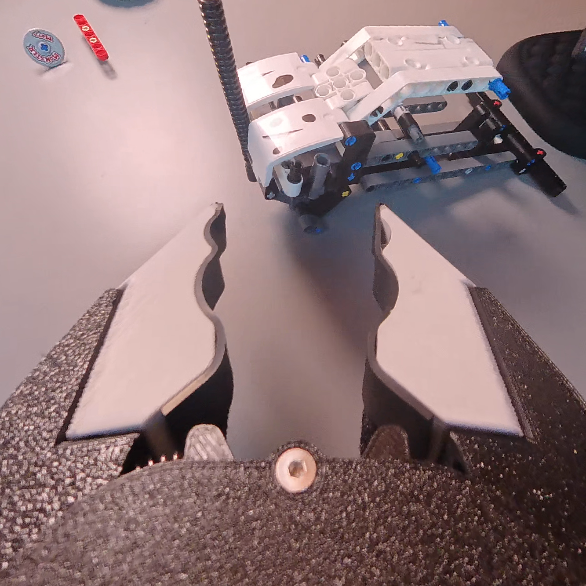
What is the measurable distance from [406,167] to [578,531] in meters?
0.198

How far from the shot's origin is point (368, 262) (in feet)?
0.644

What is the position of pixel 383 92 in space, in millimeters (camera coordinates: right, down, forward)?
(37, -82, 132)

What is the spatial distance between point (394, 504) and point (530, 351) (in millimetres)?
47

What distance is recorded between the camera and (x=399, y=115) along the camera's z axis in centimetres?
17.6

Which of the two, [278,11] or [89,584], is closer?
[89,584]

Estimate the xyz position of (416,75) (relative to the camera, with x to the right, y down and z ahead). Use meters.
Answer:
(0.050, -0.089, 0.130)

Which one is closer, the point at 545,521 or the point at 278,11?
the point at 545,521

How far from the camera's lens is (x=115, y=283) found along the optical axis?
0.187 metres

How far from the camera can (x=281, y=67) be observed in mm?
147

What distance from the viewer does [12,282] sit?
186mm

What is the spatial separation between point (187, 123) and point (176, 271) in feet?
0.568

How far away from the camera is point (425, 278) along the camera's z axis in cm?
9.5

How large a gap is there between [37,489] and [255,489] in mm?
33

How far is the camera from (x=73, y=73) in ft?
0.793

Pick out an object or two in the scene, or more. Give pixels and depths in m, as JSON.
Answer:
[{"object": "small round grey-blue disc", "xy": [43, 46], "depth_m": 0.234}, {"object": "black ribbed flexible rod", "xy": [224, 80], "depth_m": 0.118}, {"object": "short red holed beam", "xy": [91, 37], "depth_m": 0.239}]

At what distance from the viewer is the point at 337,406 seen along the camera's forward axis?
17.0 cm
